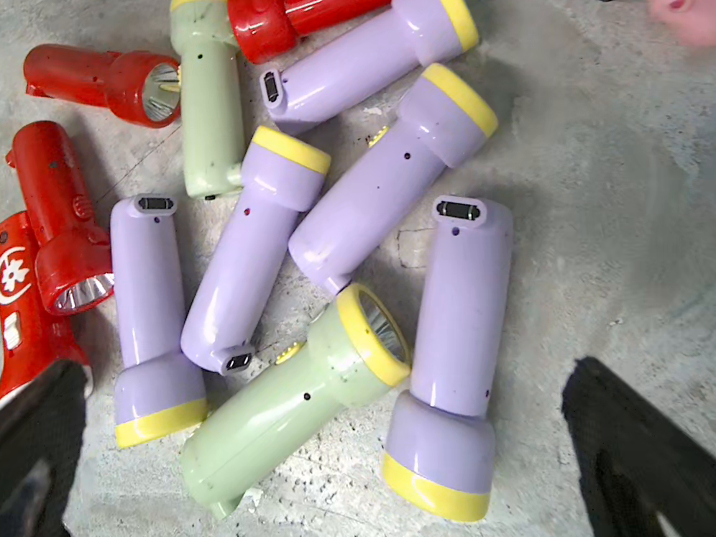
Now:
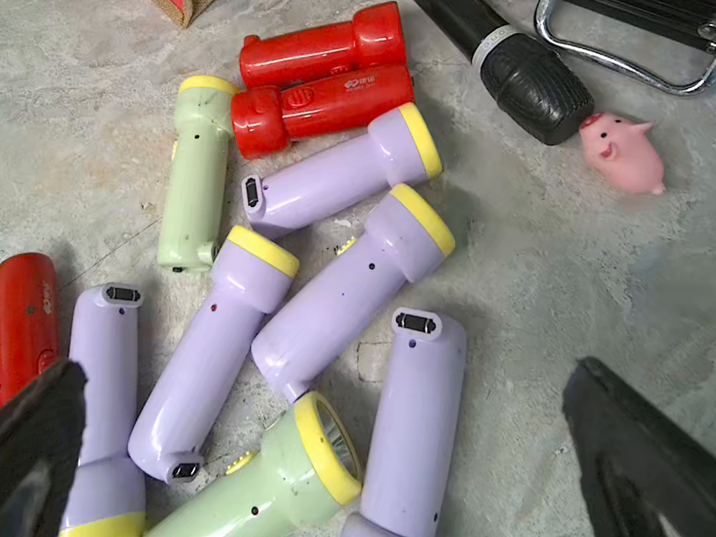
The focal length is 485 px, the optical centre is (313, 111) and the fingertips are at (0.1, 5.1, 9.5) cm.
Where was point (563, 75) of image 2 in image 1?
out of view
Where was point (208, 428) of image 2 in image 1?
[256, 322]
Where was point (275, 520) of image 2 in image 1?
[327, 403]
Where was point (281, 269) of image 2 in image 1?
[311, 167]
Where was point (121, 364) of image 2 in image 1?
[164, 268]
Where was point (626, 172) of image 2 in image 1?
[699, 22]
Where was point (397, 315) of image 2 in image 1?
[437, 203]
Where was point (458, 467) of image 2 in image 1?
[508, 343]
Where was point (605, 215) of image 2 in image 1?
[671, 74]
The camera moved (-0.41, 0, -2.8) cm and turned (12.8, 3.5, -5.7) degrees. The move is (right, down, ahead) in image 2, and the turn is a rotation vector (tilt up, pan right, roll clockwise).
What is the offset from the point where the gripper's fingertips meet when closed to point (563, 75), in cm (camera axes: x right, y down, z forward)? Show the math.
In image 1: out of view, so can't triangulate
Depth by eye ≈ 28.5 cm
Right of the camera = (x - centre x) × depth / focal length = (563 - 313) × 28.5 / 485 = 14.7 cm
Down from the camera = (y - centre y) × depth / focal length = (75 - 111) × 28.5 / 485 = -2.1 cm
Offset = (right, down, depth) - fingertips = (14.7, -2.1, 28.5) - (0.1, 5.1, 9.5) = (14.6, -7.2, 19.0) cm
Would closing now pinch that exact spot? no
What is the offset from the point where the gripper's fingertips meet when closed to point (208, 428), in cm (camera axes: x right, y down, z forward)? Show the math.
In image 1: (256, 322)
Lens distortion: small, but non-square pixels can throw off triangulation
Depth by eye ≈ 26.1 cm
Right of the camera ≈ -5.7 cm
Down from the camera ≈ 15.9 cm
Offset = (right, down, depth) - fingertips = (-5.7, 15.9, 26.1) - (0.1, 5.1, 9.5) = (-5.8, 10.8, 16.6) cm
Would closing now pinch that exact spot? no
